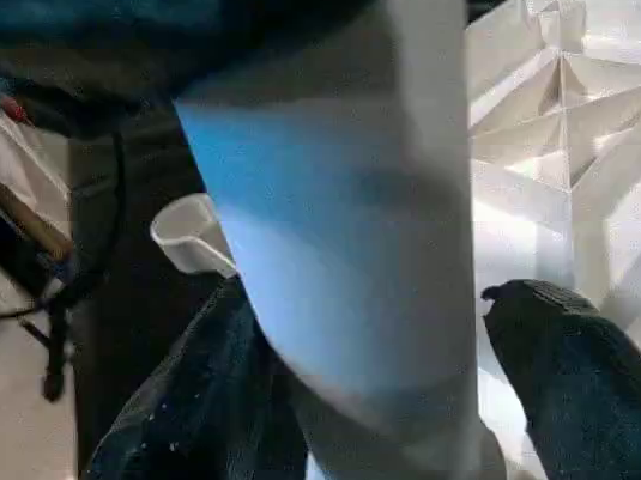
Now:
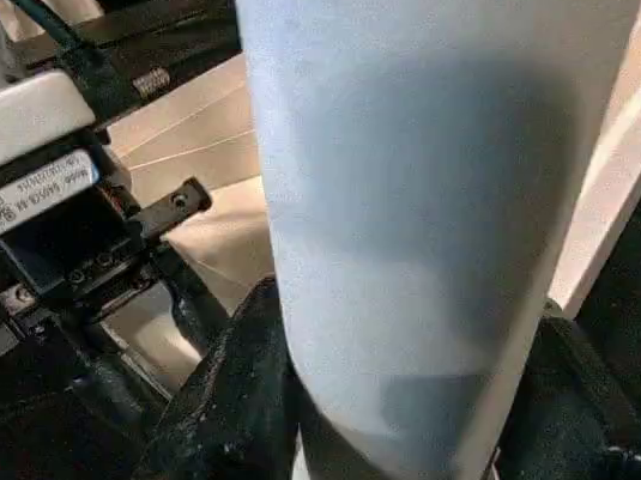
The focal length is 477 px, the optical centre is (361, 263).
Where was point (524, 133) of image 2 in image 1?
moved
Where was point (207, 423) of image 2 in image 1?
on the gripper
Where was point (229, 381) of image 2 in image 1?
on the gripper
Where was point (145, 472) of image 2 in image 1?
on the gripper
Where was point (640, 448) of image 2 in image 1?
on the gripper
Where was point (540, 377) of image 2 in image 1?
on the gripper
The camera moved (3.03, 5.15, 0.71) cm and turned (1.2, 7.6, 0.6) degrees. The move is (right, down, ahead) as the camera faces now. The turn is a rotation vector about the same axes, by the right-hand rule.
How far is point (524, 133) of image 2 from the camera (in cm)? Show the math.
Same point in image 1: it moved, so can't triangulate
Estimated depth ≈ 4.6 cm
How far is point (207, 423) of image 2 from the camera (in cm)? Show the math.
Same point in image 1: it moves with the camera, so can't triangulate
Estimated depth ≈ 5.9 cm
